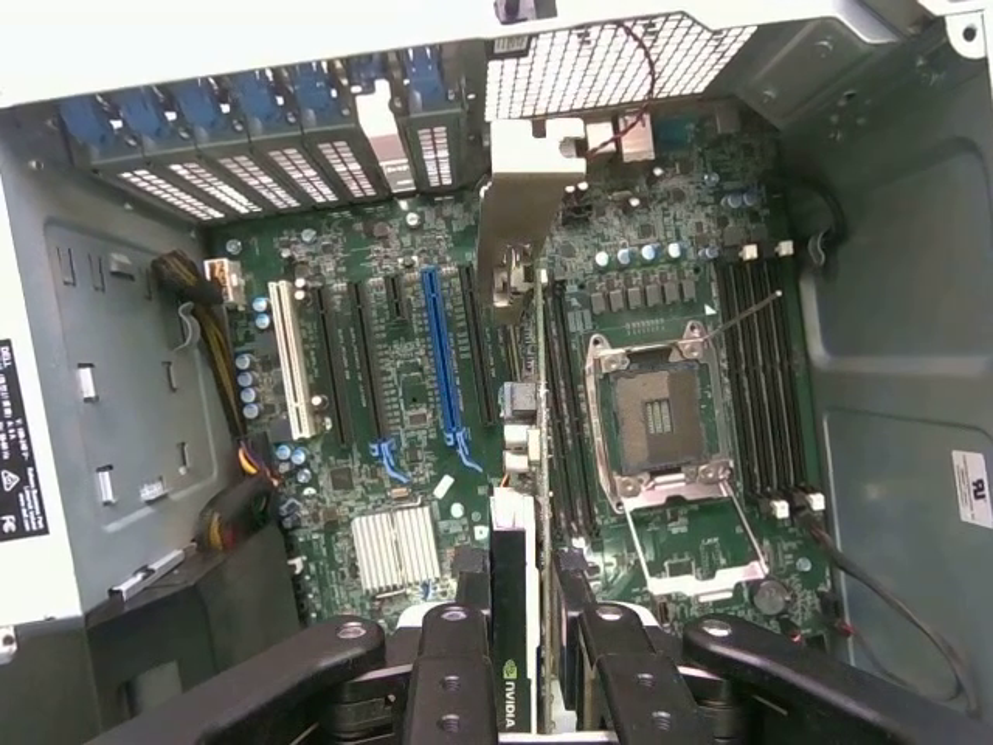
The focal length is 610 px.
Horizontal position check: is the CPU socket @ 660,450 right or left of the motherboard @ 384,384 in the image?
Answer:
right
Looking at this image, is the CPU socket @ 660,450 narrow enough for a gripper whose fingers open to 0.2 m? Yes or no?
Answer:
yes
